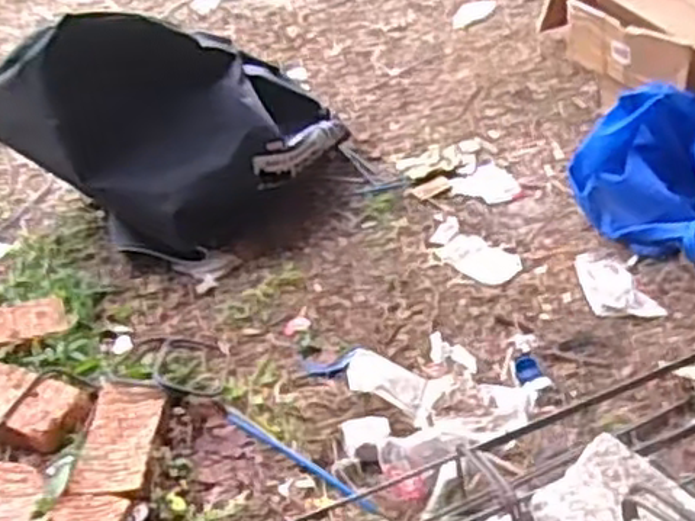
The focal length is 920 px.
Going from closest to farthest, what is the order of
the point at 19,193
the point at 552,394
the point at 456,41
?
1. the point at 552,394
2. the point at 19,193
3. the point at 456,41

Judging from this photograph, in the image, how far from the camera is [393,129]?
163.1cm

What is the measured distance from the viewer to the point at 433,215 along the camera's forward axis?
140.7 centimetres

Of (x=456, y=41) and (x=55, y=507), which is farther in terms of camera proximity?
(x=456, y=41)

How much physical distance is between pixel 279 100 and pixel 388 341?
16.56 inches

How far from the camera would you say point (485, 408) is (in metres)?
1.097

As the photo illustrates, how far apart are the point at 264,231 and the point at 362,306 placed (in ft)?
0.786

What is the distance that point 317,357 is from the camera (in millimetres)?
1196

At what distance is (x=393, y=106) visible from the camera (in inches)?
66.59

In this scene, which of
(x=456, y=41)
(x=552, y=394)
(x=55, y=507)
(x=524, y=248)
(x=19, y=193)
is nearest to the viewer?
(x=55, y=507)

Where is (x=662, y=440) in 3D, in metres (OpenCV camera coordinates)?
(0.361, 0.206, 1.033)

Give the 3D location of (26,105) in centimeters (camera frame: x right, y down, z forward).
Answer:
(-43.4, -20.9, 129.4)

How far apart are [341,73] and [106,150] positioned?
2.204 ft

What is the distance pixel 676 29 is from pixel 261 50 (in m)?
0.884

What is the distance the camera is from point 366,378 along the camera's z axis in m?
1.134

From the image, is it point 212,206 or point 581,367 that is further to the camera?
point 212,206

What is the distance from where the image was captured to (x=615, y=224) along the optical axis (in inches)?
51.70

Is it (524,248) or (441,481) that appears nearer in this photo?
(441,481)

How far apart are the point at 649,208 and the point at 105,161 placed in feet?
2.479

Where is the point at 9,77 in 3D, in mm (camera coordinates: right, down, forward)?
(-459, -248, 1304)

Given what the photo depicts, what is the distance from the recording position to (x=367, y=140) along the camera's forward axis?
5.297 feet

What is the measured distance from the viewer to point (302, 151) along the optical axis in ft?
4.525

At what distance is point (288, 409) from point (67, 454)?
0.840 feet
